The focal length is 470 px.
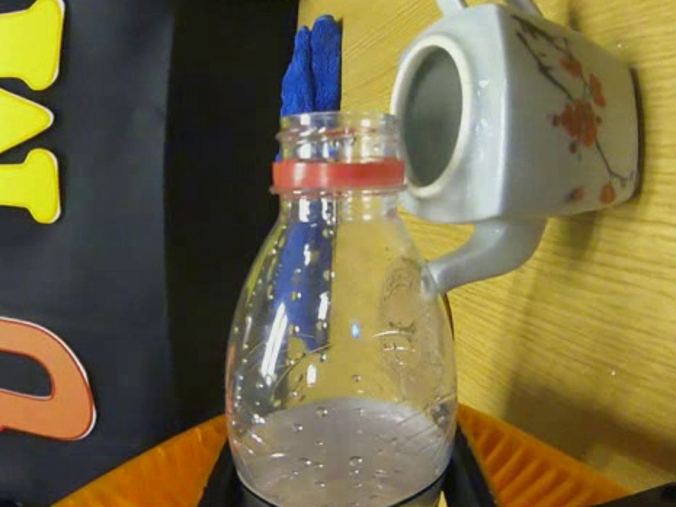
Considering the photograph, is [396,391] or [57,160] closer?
[396,391]

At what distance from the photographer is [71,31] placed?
18.05 inches

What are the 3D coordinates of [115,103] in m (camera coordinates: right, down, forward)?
(-0.282, -0.208, 0.502)

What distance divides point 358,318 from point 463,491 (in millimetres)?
57

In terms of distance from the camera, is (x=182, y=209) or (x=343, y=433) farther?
(x=182, y=209)

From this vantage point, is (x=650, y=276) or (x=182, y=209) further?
(x=182, y=209)

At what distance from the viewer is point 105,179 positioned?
0.527 metres

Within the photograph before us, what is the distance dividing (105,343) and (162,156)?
1.024 feet

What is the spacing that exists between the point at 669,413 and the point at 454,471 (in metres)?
0.063

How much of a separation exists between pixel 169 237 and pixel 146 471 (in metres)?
0.499

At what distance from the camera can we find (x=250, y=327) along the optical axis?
9.8 centimetres

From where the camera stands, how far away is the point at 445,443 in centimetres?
10.1

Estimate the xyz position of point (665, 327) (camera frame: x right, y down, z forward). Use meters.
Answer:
(0.089, 0.025, 0.102)

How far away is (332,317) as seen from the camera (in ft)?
0.301

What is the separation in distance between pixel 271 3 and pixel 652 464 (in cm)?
64.3

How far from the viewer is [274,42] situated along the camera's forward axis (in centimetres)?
54.2

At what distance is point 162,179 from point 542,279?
0.498 m

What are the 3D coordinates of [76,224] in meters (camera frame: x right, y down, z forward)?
(-0.345, -0.037, 0.536)

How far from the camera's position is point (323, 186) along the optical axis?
3.55 inches

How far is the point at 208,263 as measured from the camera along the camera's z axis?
583mm

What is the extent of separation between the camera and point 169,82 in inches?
19.99
